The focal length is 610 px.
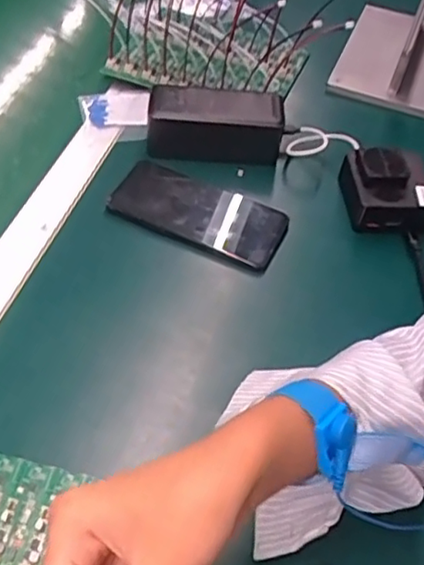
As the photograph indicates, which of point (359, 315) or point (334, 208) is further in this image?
point (334, 208)

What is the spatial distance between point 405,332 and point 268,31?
16.38 inches

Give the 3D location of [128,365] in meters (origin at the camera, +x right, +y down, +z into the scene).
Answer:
(-0.062, 0.061, 0.446)

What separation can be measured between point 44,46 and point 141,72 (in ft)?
3.455

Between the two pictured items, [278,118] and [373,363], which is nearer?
[373,363]

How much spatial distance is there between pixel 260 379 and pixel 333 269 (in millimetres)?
148

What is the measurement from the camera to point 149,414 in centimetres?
42.7

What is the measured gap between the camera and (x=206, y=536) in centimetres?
23.9

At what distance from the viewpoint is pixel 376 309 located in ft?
1.658

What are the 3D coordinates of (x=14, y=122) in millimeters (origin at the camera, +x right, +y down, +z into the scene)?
(-199, -161, 603)

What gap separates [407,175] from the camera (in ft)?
1.768

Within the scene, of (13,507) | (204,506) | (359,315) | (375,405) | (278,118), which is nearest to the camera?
(204,506)

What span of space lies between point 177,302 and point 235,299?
0.052 metres

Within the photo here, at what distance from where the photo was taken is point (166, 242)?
521mm

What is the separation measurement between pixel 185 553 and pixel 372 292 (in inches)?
12.99

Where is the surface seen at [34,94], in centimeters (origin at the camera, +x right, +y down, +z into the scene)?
(-18.8, -19.9, 63.5)

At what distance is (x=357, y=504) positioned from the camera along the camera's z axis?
37.5cm

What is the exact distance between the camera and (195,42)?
61.7cm

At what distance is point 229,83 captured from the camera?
64.4cm

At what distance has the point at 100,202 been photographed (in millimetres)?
533

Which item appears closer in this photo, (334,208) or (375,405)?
(375,405)

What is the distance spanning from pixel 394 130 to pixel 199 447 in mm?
515

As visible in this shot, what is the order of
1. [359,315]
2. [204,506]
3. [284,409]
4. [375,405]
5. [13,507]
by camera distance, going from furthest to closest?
[359,315]
[13,507]
[375,405]
[284,409]
[204,506]
